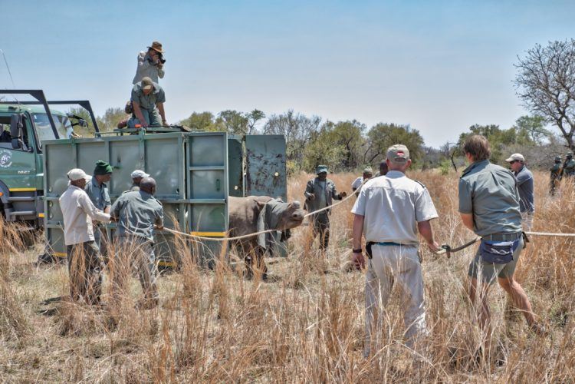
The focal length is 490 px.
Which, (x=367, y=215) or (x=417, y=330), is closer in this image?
(x=417, y=330)

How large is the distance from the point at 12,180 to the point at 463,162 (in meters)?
34.0

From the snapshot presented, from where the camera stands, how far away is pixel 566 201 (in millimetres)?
7410

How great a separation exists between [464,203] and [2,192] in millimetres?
9155

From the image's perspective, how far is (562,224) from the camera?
21.6 feet

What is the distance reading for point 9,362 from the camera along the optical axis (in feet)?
13.4

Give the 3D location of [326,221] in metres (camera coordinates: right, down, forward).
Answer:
(0.74, 0.56, 9.40)

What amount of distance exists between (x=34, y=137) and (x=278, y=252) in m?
5.89

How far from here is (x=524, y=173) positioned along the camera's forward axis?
24.9ft

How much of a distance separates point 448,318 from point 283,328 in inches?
51.4

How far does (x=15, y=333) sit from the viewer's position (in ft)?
15.6

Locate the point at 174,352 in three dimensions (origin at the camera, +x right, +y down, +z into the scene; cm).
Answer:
(-90, 127, 391)

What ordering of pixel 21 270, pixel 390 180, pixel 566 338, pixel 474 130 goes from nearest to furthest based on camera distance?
pixel 566 338 → pixel 390 180 → pixel 21 270 → pixel 474 130

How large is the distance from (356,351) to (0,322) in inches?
143

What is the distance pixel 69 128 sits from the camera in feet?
38.0

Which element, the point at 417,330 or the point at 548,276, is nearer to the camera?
the point at 417,330

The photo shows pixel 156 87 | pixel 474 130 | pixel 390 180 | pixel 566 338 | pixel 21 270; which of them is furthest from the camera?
pixel 474 130

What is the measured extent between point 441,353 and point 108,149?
6699mm

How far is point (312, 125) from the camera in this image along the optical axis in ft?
117

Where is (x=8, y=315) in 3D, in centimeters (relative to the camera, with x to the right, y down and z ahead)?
(-283, 125, 500)

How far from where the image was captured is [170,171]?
791 cm

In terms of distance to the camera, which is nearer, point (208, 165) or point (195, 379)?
point (195, 379)

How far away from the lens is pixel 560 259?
18.6ft
